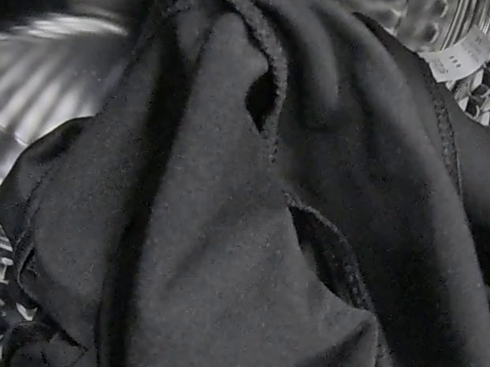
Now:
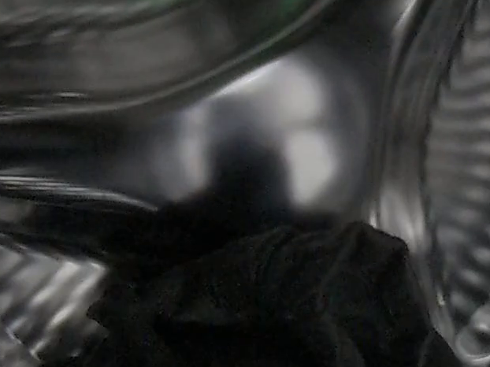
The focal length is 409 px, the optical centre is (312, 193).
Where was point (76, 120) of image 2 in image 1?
out of view
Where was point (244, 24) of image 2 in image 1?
out of view
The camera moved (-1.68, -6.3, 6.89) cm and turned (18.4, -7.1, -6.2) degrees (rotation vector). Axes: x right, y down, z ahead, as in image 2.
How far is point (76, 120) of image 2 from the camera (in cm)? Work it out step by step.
In image 1: out of view, so can't triangulate
Depth: about 14.4 cm
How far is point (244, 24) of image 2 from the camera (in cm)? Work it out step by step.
In image 1: out of view, so can't triangulate
Depth: about 15.0 cm
